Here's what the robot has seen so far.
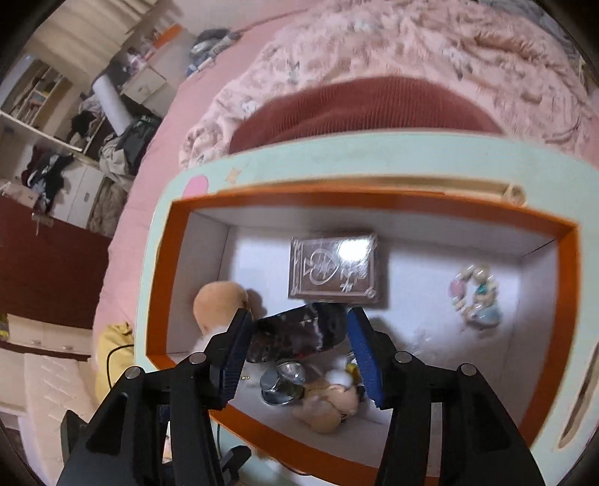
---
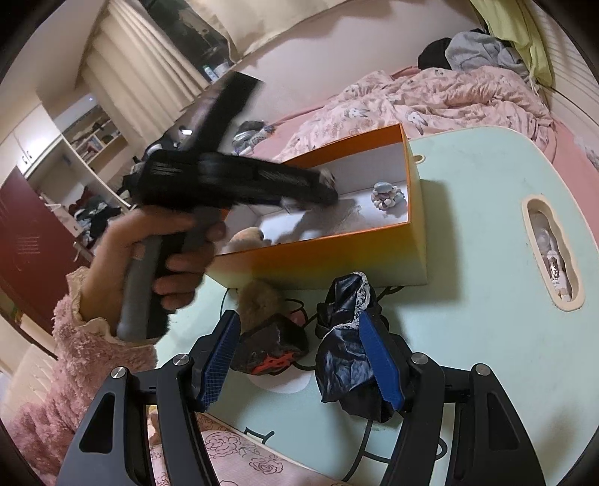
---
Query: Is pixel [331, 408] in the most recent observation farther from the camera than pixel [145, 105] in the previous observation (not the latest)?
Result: no
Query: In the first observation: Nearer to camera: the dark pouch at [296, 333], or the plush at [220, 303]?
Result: the dark pouch
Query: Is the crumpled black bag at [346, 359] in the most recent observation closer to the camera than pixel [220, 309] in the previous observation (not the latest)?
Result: yes
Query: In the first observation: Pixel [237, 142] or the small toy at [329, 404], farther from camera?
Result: pixel [237, 142]
